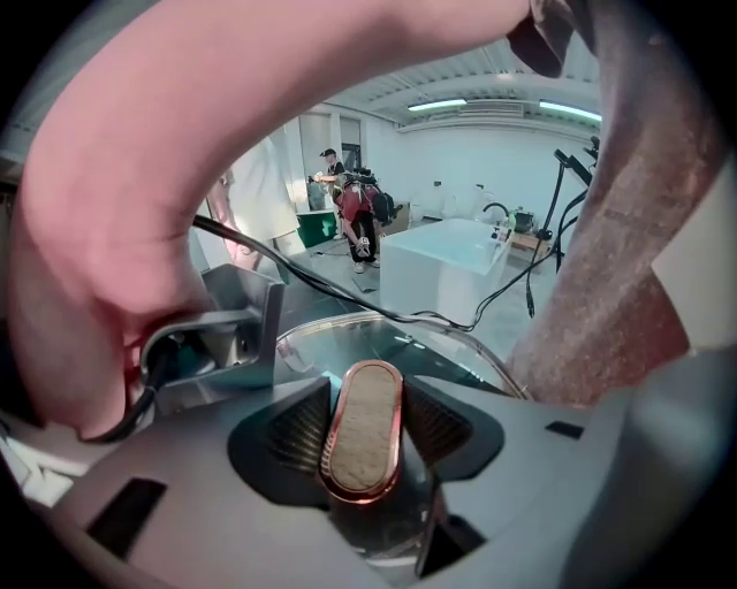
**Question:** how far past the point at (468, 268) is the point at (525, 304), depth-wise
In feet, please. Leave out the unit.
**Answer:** 2.0

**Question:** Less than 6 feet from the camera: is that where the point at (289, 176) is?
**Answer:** No

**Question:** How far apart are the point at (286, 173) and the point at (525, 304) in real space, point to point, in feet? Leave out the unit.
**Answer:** 13.5

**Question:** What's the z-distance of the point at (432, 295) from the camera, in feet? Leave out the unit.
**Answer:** 3.3

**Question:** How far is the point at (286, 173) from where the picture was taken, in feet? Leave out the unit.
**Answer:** 8.7

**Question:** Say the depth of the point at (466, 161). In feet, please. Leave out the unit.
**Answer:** 9.2

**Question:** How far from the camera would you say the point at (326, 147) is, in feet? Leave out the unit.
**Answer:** 9.7

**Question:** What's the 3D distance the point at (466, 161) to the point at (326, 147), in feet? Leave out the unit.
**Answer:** 9.7

